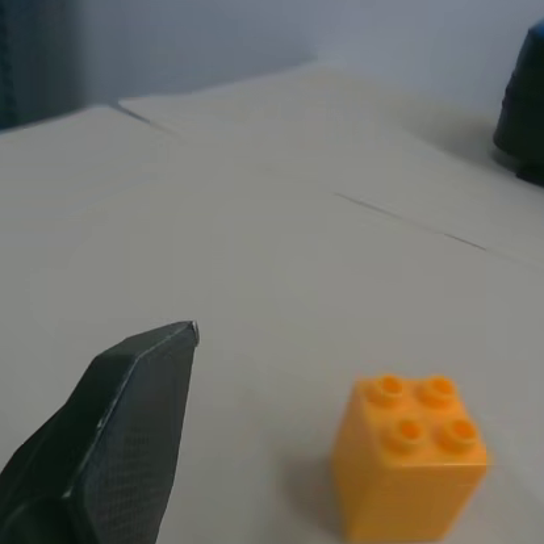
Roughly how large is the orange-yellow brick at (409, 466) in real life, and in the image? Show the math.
True span ≈ 4.3 cm
Opposite edges: (409, 380), (409, 542)
Apparent span = 542 − 380 = 162 px
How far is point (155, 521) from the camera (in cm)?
7.4
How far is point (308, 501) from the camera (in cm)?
14.3
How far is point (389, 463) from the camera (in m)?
0.12
